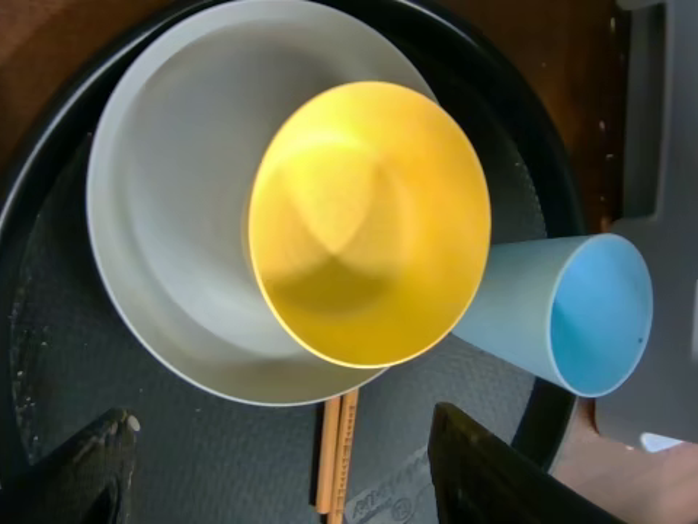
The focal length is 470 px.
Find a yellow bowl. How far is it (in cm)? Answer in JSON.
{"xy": [370, 219], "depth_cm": 24.9}
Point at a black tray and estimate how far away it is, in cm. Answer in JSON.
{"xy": [60, 364], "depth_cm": 20.5}
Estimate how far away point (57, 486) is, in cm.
6.4
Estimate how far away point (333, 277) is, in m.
0.243
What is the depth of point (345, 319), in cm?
23.9
